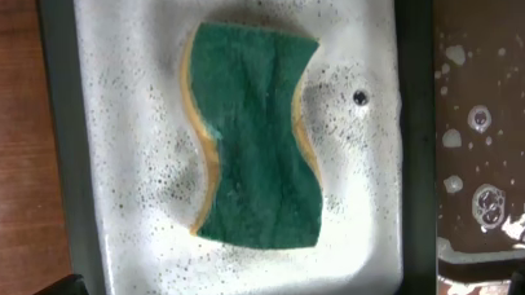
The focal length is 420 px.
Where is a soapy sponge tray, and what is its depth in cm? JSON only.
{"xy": [109, 67], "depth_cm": 22.0}
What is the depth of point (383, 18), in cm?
25.2
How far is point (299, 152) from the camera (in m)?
0.226
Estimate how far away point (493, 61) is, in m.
0.275
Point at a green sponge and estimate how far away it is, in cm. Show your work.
Location: (256, 135)
Edge pixels: (247, 26), (253, 247)
Span in pixels = √((253 - 247)² + (247 - 26)²) = 221 px
Real span ≈ 11.5 cm
Depth = focal length · real span / span in pixels = 420 · 11.5 / 221 = 21.9 cm
